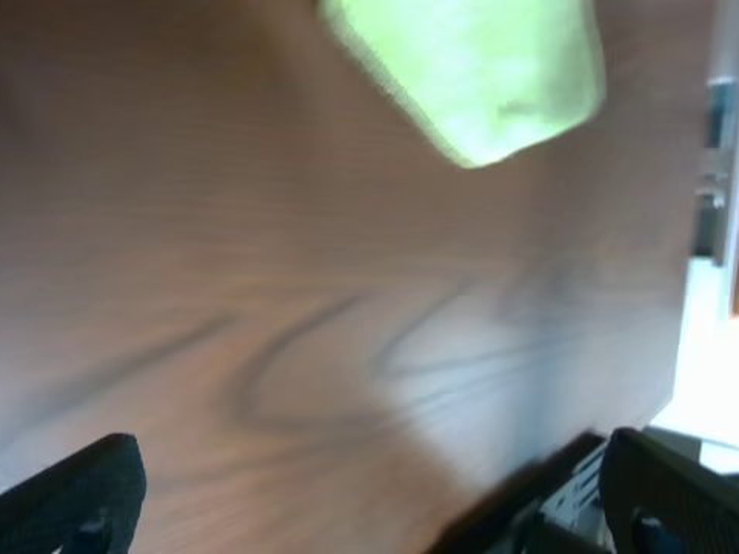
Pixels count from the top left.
Estimate how far the green cloth at (x=487, y=63) sits to the left or right of the gripper tips. Answer in millimeters. Return JSON. Use signs: + is right. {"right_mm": 84}
How far should the end effector advance along its axis to be level with the green cloth at (x=487, y=63)? Answer in millimeters. Return JSON. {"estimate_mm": 296}
